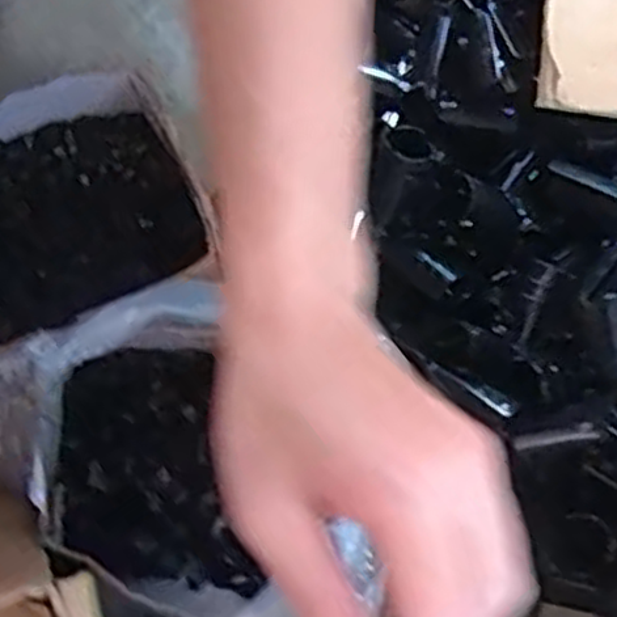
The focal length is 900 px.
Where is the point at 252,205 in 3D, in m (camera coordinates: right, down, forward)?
(-0.020, -0.036, 0.315)

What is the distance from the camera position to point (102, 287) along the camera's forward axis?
0.571 metres

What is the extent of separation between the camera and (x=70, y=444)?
57.9 centimetres

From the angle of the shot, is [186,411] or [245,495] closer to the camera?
[245,495]

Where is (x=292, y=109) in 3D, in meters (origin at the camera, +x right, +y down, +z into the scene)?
(-0.006, -0.069, 0.315)

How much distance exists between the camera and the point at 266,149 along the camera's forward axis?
12.40 inches

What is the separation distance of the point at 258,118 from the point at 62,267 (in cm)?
30.2

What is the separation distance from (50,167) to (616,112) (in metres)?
0.355

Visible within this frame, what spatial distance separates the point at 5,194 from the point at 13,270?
0.167 ft

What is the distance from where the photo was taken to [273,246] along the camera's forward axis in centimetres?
31.0

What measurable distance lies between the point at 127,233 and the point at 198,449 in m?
0.148

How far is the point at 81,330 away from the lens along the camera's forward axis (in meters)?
0.505

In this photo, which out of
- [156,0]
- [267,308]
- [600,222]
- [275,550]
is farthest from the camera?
[156,0]

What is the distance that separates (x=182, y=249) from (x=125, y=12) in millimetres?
218

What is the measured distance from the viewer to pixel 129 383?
586 millimetres

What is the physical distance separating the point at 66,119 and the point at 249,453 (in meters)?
0.377

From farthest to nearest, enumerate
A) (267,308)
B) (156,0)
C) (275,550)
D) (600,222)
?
(156,0)
(600,222)
(267,308)
(275,550)

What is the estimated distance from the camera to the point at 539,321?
1.735 feet

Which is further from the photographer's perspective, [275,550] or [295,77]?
[295,77]

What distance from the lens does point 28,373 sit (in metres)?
0.518

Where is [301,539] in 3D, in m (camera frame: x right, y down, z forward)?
(-0.002, 0.070, 0.275)

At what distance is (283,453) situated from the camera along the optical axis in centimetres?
28.1

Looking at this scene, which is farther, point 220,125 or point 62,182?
point 62,182
